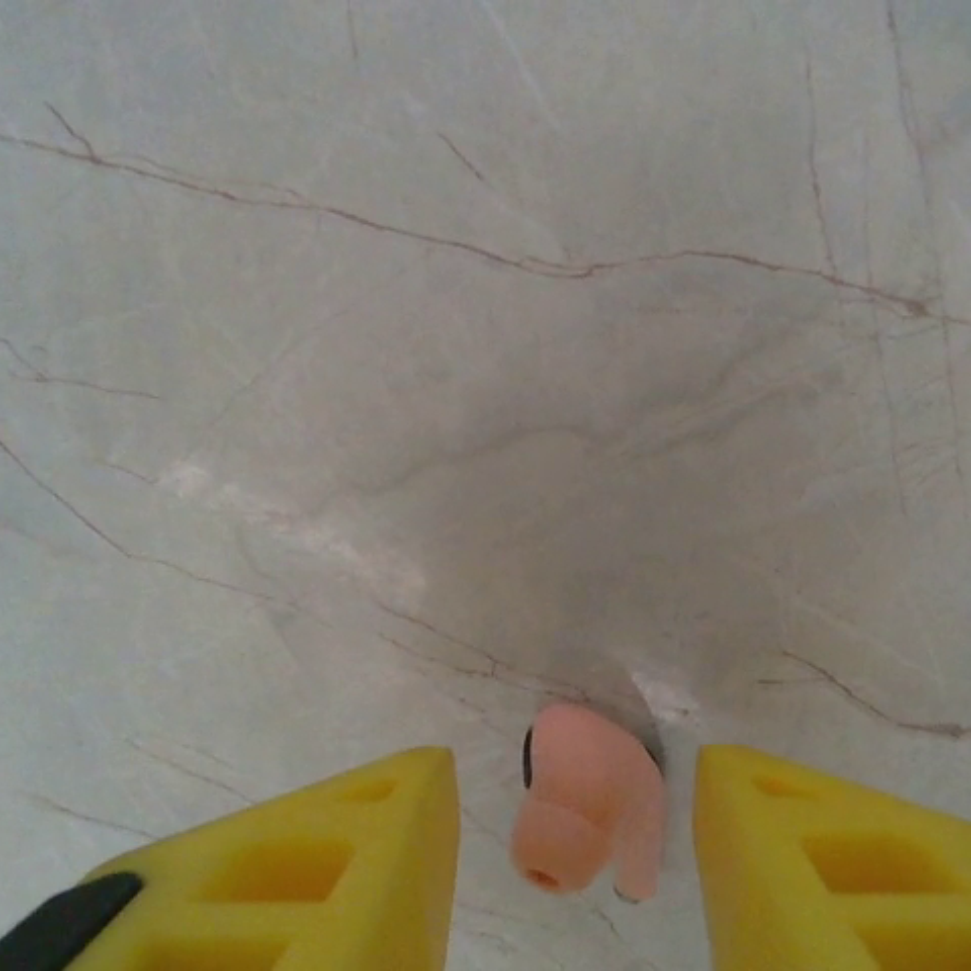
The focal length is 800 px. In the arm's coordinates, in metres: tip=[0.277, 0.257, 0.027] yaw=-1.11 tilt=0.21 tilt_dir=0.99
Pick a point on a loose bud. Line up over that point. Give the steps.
Loose bud: pixel (587, 800)
Where the gripper would land: (580, 745)
Error right in the image ~ 0.000 m
Error up in the image ~ -0.006 m
Image right, in the arm's axes = (cos(yaw), sin(yaw)) = (cos(-1.11), sin(-1.11)) = (0.445, -0.896)
Image up, in the arm's axes = (-sin(yaw), cos(yaw)) = (0.896, 0.445)
Move = error right * image right + error up * image up = 0.000 * (0.445, -0.896) + (-0.006) * (0.896, 0.445) = (-0.005, -0.003) m
New position = tip + move = (0.277, 0.257) + (-0.005, -0.003) = (0.272, 0.254) m
Length of the move = sqrt((-0.005)**2 + (-0.003)**2) = 0.006 m
Already lined up (within 0.02 m)? 0.006 < 0.02, so yes
